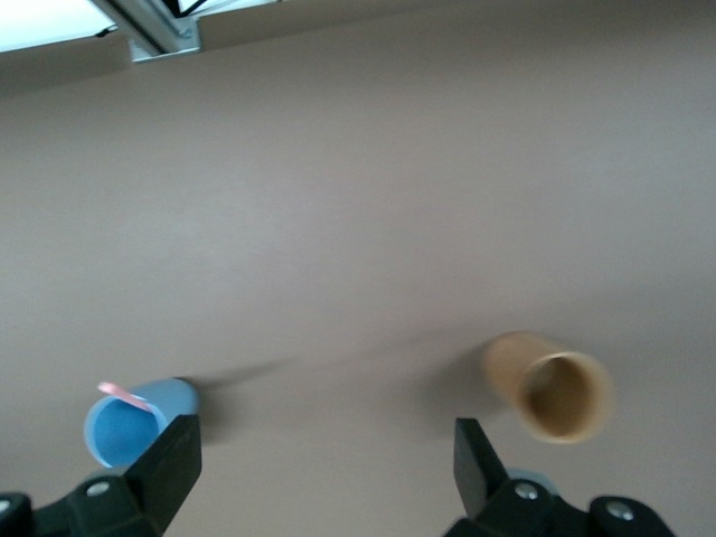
<question>Can you tell how far point [336, 161] is from the camera in inches? No need to be exact. Tell me briefly.</question>
<answer>Point [336, 161] sits about 20 in away.</answer>
<question>how far away is point [25, 453] from point [658, 309]
(Unit: inches) No need to be exact. Tell me briefly.</question>
<answer>Around 32 in.</answer>
<question>What's the camera depth reading for point [422, 284] in inches? No need to be exact. Tell me briefly.</question>
<answer>Somewhere near 20 in.</answer>
<question>How far is point [658, 309] from me, looking through this camera in inches? No need to be exact. Tell me briefly.</question>
<answer>20 in, roughly.</answer>
<question>depth of point [280, 386]
(Unit: inches) No need to be exact. Tell me briefly.</question>
<answer>Roughly 21 in from the viewpoint.</answer>
<question>If I'm looking through this camera, how far away is point [25, 453] in inches? No need to be exact. Tell me briefly.</question>
<answer>Somewhere near 22 in.</answer>
